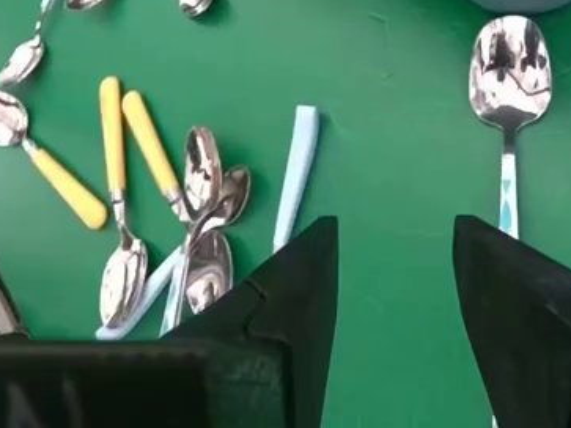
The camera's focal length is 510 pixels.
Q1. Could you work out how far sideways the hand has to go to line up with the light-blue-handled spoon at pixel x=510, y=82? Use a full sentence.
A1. The side offset from the fingertips to the light-blue-handled spoon at pixel x=510, y=82 works out to 7.2 cm right.

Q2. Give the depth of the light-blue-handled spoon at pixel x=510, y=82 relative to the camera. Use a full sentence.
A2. The range from the camera to the light-blue-handled spoon at pixel x=510, y=82 is 25.6 cm.

